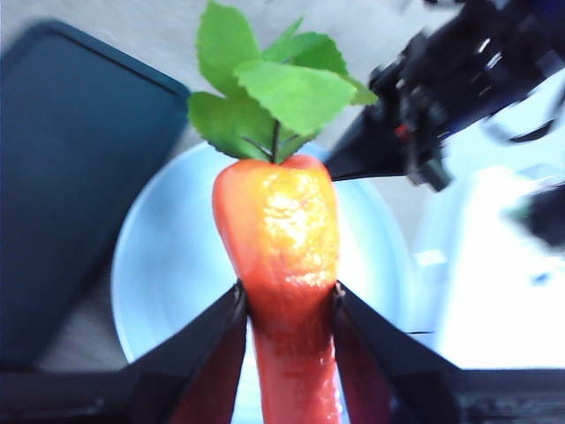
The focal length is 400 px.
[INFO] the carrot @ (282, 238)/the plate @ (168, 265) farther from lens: the plate
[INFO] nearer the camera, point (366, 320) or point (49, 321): point (366, 320)
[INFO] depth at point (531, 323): 38.9 centimetres
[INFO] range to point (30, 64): 34.4 centimetres
